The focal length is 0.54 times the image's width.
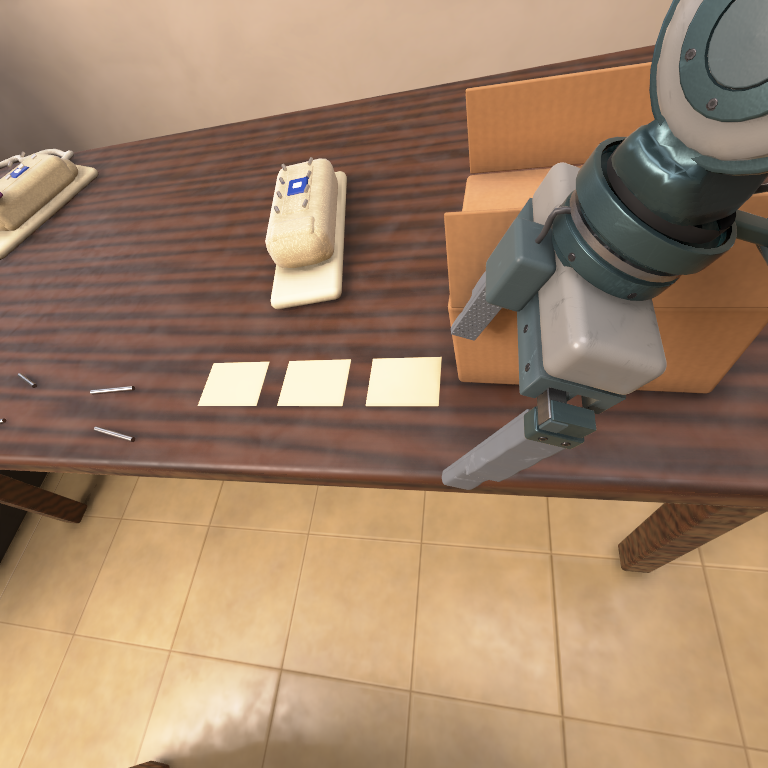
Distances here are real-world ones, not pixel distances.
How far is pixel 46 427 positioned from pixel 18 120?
1.806 meters

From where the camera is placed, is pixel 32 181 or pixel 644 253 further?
pixel 32 181

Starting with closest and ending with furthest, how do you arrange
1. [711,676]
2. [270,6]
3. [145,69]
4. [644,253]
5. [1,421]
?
1. [644,253]
2. [1,421]
3. [711,676]
4. [270,6]
5. [145,69]

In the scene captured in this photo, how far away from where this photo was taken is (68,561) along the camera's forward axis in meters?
1.381

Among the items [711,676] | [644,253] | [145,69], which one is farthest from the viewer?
[145,69]

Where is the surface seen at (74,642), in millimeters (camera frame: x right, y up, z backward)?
(-886, -740, -1242)

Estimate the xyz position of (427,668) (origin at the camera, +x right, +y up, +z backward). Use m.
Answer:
(0.102, -0.670, -1.021)

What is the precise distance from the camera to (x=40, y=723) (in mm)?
1150

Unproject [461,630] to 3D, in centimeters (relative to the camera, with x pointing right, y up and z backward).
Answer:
(18.7, -59.4, -104.5)

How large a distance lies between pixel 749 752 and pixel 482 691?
1.651 ft

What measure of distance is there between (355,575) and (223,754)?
0.491 metres

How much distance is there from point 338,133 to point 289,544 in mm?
1055

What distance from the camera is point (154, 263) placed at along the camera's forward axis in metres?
0.793

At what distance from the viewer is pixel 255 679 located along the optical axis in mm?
1090

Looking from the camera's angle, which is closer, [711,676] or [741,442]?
[741,442]

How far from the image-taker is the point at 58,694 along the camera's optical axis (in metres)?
1.178

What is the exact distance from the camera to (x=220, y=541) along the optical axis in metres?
1.301

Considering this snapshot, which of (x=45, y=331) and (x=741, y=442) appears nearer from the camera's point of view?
(x=741, y=442)

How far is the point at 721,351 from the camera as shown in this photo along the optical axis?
0.388m

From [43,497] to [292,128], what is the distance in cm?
129.2

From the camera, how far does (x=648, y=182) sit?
15.6 cm

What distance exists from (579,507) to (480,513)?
0.830 feet

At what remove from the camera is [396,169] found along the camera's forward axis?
2.545ft
